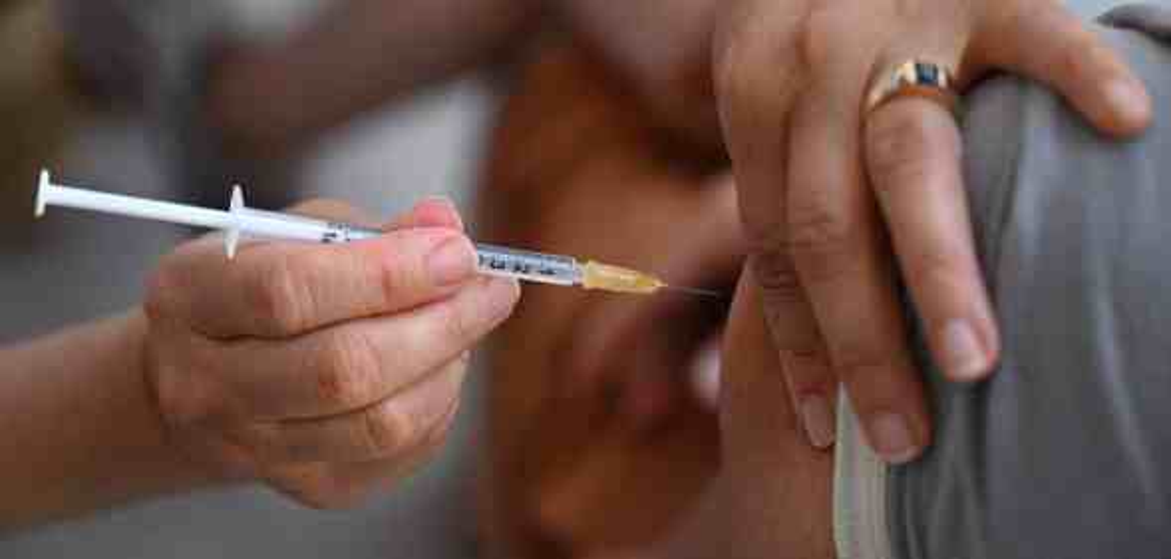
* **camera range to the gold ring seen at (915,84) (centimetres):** 40
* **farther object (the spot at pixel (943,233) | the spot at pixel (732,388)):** spot at pixel (732,388)
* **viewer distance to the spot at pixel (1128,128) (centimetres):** 38
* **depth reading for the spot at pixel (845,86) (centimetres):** 42
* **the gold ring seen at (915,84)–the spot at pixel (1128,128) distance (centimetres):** 5
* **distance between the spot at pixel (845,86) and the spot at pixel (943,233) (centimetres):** 6
